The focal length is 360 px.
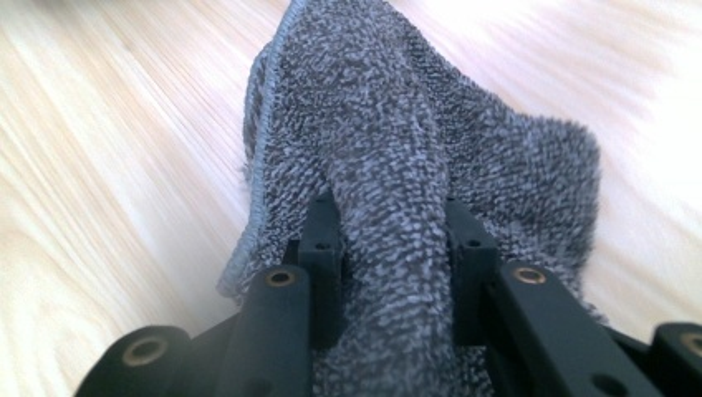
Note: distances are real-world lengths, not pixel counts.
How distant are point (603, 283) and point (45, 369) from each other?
0.180 metres

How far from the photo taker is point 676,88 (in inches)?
6.08

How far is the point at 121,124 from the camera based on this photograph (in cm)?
15.4

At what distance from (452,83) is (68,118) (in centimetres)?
16.6

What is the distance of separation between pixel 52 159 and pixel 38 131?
0.061 feet

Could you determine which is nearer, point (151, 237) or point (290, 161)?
point (290, 161)

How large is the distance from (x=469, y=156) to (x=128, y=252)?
0.125m

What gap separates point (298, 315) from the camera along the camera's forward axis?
0.193ft

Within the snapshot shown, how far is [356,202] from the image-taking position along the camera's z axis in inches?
3.34

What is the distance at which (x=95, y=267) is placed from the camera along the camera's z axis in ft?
0.413

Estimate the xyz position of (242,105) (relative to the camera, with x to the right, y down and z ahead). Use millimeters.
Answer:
(-47, -41, 157)

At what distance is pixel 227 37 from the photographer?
0.580ft

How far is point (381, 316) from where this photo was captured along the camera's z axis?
0.070 meters

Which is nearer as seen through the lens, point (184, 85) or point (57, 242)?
point (57, 242)

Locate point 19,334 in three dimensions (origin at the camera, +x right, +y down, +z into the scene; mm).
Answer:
(-108, 45, 117)

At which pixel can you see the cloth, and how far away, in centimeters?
(398,141), 9.0 centimeters

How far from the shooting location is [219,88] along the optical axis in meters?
0.162

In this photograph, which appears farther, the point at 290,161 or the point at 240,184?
the point at 240,184
